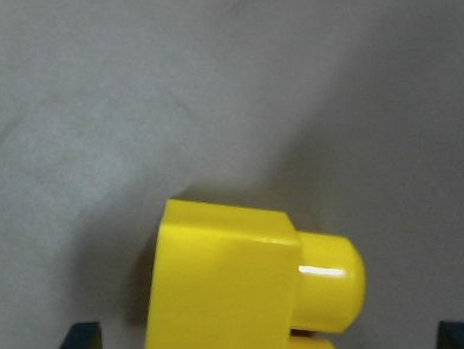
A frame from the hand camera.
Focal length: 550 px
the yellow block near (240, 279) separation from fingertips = 3.0 cm
